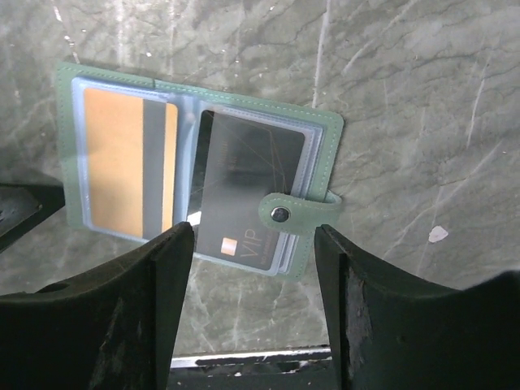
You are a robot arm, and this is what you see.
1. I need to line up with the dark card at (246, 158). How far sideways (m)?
left 0.008
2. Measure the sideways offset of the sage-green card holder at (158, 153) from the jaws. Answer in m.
left 0.061
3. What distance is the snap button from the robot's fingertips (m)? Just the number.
0.040
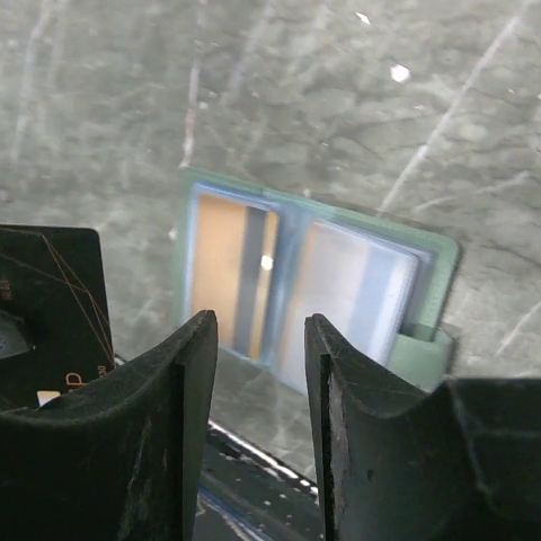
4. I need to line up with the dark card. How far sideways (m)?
left 0.075
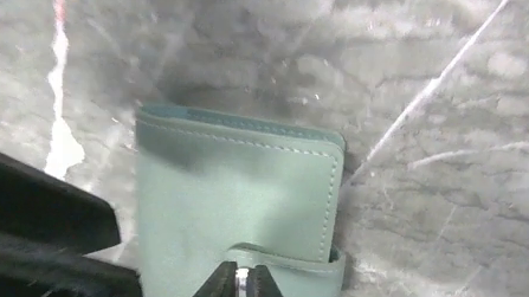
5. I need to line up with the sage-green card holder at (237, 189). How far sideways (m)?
left 0.005
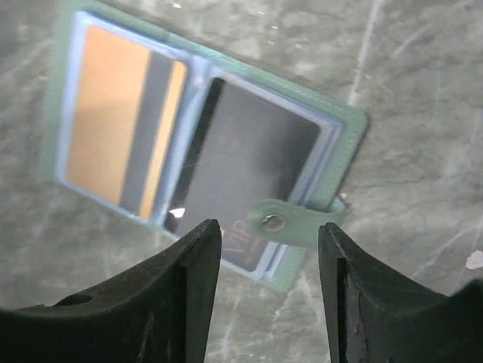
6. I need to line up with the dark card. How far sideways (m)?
left 0.013
